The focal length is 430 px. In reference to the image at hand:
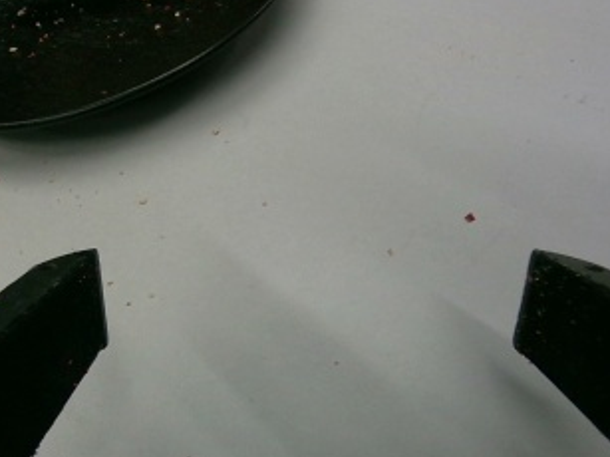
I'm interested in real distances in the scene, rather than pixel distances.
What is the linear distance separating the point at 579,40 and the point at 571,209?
0.263 ft

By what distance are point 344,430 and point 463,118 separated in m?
0.111

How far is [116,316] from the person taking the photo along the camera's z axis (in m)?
0.127

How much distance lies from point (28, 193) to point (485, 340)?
0.165m

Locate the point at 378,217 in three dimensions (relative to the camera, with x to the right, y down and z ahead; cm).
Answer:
(2.3, -0.3, 13.7)

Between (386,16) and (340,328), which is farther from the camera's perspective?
(386,16)

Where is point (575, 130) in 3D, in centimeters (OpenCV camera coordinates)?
(8.8, -3.2, 14.8)

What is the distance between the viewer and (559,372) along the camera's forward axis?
80mm

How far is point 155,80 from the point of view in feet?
0.490

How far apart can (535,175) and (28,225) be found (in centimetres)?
17.3

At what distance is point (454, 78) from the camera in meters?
0.168

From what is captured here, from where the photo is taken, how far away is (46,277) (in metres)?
0.072

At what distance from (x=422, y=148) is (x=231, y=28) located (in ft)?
0.275

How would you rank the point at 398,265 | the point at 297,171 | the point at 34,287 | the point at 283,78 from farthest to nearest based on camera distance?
the point at 283,78, the point at 297,171, the point at 398,265, the point at 34,287

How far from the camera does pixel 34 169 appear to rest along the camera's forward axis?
0.544ft

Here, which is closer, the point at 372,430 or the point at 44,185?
the point at 372,430

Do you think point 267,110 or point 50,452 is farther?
point 267,110

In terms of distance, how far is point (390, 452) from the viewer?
0.332ft

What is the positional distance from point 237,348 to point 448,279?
6.2cm

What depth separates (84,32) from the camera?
20.1 centimetres

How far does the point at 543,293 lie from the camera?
8.2 cm

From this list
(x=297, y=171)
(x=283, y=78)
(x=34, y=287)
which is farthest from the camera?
(x=283, y=78)

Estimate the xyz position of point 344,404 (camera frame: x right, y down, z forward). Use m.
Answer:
(0.010, 0.044, 0.108)
